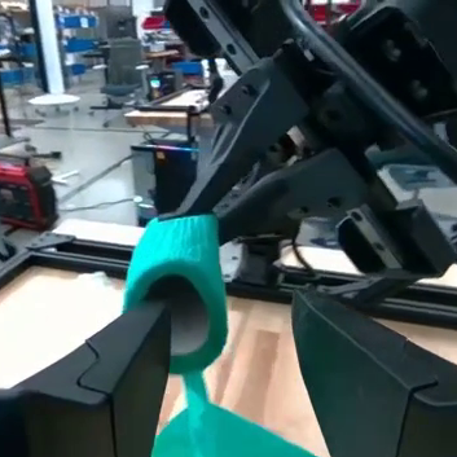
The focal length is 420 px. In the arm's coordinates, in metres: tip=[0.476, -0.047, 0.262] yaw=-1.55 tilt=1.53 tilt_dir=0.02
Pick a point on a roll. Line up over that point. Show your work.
Roll: pixel (178, 286)
Going straight down, the gripper lands: below the picture
Gap right in the picture: about -0.015 m
Gap up in the picture: about 0.015 m
Picture right, in the arm's axes = (cos(yaw), sin(yaw)) = (cos(-1.55), sin(-1.55)) = (0.021, -1.000)
Picture up, in the arm's axes = (-sin(yaw), cos(yaw)) = (1.000, 0.021)
Move = gap right * picture right + gap up * picture up = -0.015 * (0.021, -1.000) + 0.015 * (1.000, 0.021) = (0.015, 0.015) m
New position = tip + move = (0.476, -0.047) + (0.015, 0.015) = (0.491, -0.032) m
Length of the move = sqrt(0.015^2 + 0.015^2) = 0.021 m
Lined up to begin with (within 0.02 m)? 0.021 >= 0.02, so no
